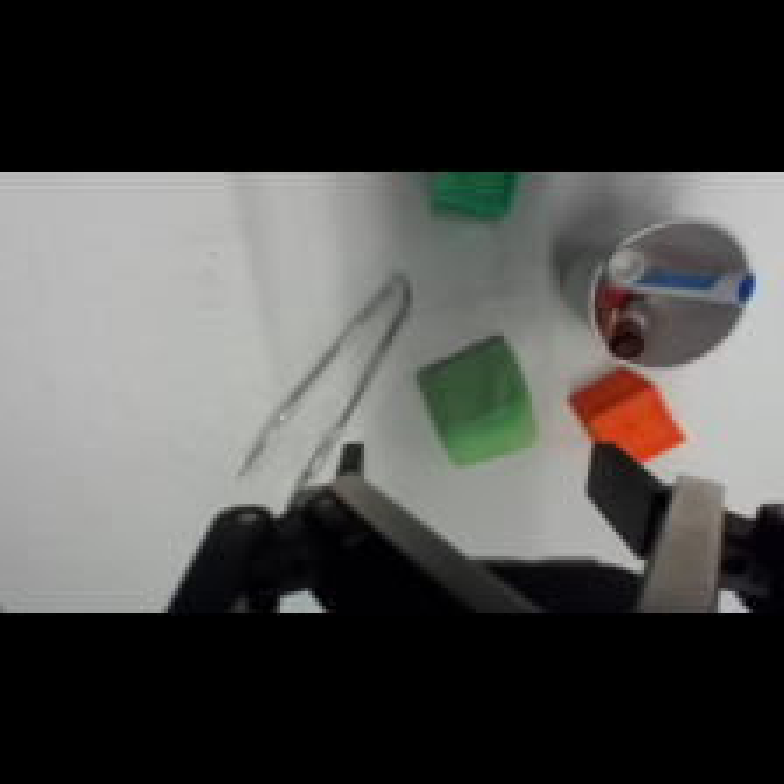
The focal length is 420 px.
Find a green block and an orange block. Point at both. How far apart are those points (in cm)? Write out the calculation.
Green block: at (477, 400), depth: about 35.8 cm
Orange block: at (624, 414), depth: about 34.2 cm
Offset in the image plane: about 11.6 cm
Depth offset = 35.8 - 34.2 = 1.6 cm
Total distance = sqrt(offset in the image plane^2 + depth offset^2) = sqrt(11.6^2 + 1.6^2) = 11.7 cm
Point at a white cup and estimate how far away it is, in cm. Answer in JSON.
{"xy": [673, 288], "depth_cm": 27.4}
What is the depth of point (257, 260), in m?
0.37
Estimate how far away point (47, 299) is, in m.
0.39
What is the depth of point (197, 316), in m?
0.38
